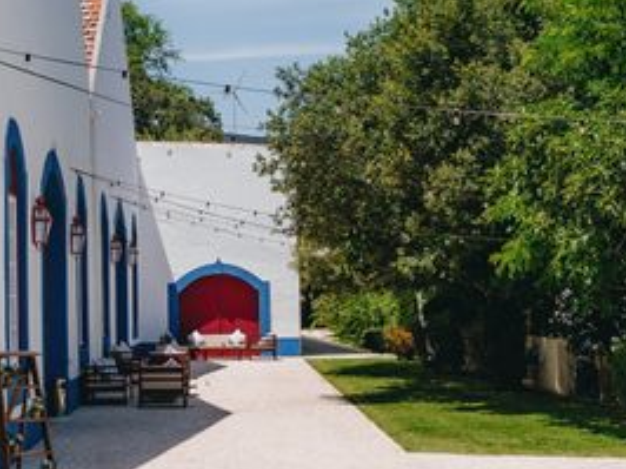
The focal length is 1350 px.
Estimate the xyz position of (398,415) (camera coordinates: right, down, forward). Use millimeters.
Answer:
(1280, 2676, 20374)

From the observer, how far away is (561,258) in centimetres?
1745

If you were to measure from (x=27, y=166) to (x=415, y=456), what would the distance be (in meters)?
5.49

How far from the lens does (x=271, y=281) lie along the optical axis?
38.2 metres

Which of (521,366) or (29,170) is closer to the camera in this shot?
(29,170)

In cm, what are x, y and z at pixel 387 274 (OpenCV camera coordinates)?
(122, 65, 2235)

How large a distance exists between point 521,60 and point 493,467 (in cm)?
917

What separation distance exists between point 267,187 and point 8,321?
23.8m

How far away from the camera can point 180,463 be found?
14.9m

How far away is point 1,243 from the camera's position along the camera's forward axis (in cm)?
1346

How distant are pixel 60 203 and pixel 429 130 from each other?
603cm

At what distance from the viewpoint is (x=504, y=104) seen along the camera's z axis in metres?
21.1

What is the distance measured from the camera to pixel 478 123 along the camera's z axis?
21.4 metres

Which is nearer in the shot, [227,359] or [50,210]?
[50,210]

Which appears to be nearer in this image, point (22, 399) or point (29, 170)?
point (22, 399)

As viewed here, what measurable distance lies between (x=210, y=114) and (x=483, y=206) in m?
43.4

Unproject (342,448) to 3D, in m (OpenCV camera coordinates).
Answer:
(0.35, 2.48, 16.02)

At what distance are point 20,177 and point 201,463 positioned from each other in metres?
3.75

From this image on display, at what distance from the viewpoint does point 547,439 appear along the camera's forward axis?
1727 centimetres

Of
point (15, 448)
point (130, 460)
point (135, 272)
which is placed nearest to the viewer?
point (15, 448)

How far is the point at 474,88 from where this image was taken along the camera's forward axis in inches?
837

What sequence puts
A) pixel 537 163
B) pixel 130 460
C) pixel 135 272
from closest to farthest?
pixel 130 460 < pixel 537 163 < pixel 135 272

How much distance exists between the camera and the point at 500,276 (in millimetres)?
20692
